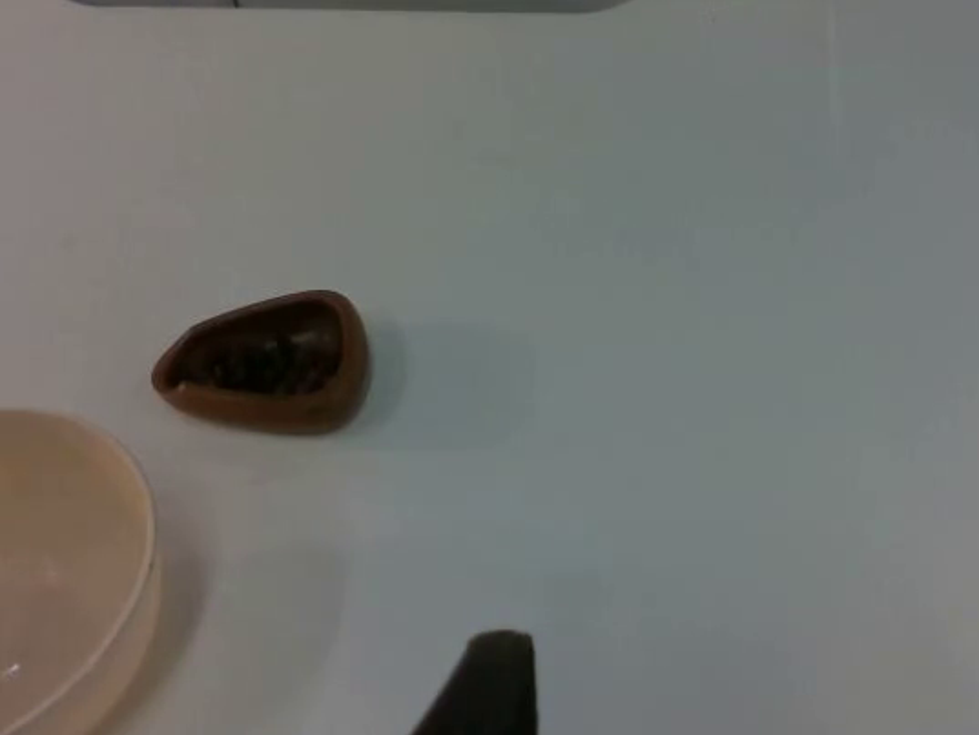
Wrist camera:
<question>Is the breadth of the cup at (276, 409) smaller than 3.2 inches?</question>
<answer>Yes.</answer>
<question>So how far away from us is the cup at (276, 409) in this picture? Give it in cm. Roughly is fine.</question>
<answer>Roughly 49 centimeters.</answer>
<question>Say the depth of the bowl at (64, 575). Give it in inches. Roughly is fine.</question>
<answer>The camera is 18 inches from the bowl at (64, 575).</answer>
